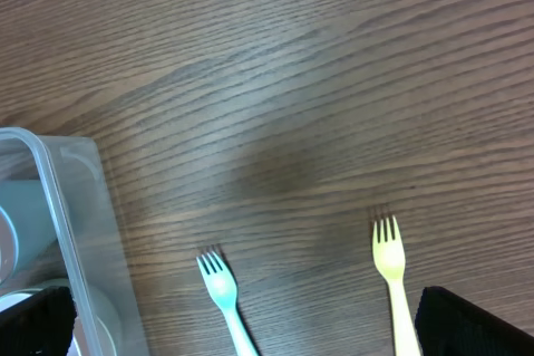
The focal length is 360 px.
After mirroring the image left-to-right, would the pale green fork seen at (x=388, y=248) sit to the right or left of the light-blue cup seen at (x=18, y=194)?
left
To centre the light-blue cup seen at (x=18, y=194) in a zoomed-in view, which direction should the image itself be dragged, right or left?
right
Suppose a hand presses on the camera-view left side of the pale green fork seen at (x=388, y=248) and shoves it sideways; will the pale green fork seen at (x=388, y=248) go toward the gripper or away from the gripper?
away from the gripper
